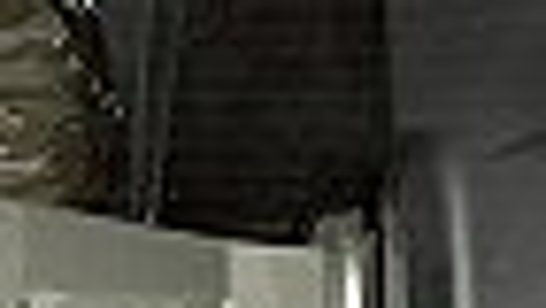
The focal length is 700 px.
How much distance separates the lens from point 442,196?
0.398 metres

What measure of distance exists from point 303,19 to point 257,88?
5.7cm

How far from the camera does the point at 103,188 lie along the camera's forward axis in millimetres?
381

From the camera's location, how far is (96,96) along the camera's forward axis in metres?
0.373

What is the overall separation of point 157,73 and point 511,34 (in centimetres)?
24.3

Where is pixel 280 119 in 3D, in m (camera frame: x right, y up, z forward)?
(0.005, 0.022, 0.462)

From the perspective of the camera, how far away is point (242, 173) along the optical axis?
46.0 cm

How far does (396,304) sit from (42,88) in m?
0.210

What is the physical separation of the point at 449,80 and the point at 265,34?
135 mm

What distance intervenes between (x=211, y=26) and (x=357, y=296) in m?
0.260

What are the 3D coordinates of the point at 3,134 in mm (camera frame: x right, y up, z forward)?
(-131, 9, 340)

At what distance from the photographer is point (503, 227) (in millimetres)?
383

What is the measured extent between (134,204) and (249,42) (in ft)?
0.455

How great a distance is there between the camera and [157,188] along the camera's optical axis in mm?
483

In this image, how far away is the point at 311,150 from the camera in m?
0.446

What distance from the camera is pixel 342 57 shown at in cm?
46.3

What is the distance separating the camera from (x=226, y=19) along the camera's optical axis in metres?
0.507

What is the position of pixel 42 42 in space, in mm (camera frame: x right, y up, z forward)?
(-117, 56, 360)
